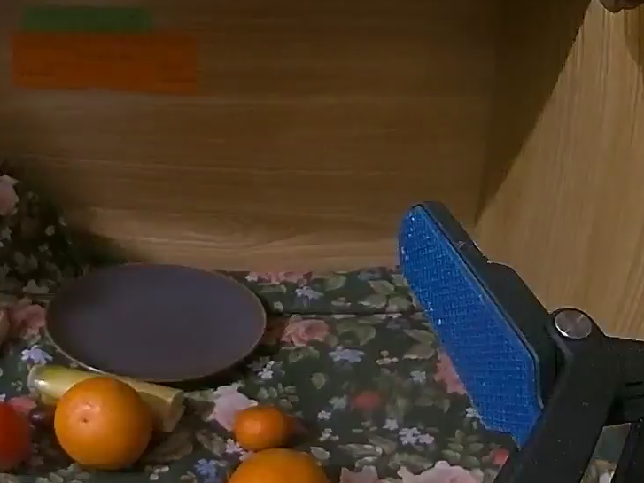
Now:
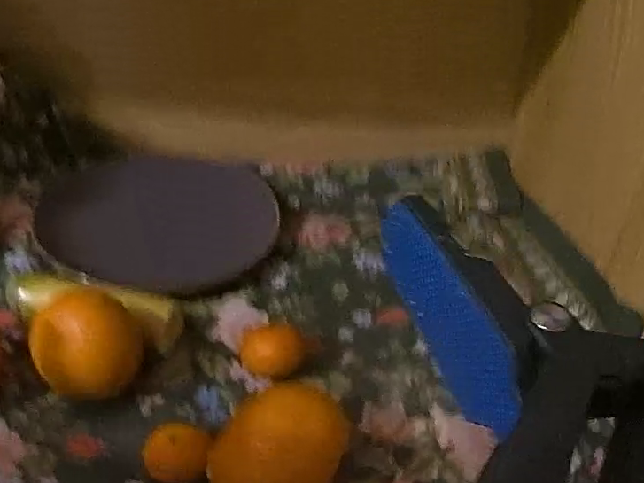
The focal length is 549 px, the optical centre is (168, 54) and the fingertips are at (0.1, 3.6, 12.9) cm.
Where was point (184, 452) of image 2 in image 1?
out of view
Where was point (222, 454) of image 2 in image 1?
out of view
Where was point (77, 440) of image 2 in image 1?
out of view
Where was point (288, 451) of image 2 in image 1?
out of view
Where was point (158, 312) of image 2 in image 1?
[162, 396]
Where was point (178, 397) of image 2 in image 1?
[182, 467]
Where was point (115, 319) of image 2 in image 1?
[126, 398]
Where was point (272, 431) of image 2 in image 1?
[265, 482]
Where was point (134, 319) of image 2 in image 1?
[142, 400]
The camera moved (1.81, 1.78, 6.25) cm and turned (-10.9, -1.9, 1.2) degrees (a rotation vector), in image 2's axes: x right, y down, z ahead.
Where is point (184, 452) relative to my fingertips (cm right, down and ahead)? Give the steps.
In image 1: out of view, so can't triangulate
Depth by eye ≈ 19.8 cm
Right of the camera ≈ 0.7 cm
Down from the camera ≈ 17.8 cm
Offset = (right, down, depth) - fingertips = (0.7, 17.8, 19.8) - (0.1, 3.6, 12.9) = (0.6, 14.2, 6.9) cm
Between the fingers? no
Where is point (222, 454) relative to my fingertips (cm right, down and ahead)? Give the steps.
In image 1: out of view, so can't triangulate
Depth by eye ≈ 17.8 cm
Right of the camera ≈ 2.2 cm
Down from the camera ≈ 16.2 cm
Offset = (right, down, depth) - fingertips = (2.2, 16.2, 17.8) - (0.1, 3.6, 12.9) = (2.1, 12.6, 4.9) cm
Between the fingers? no
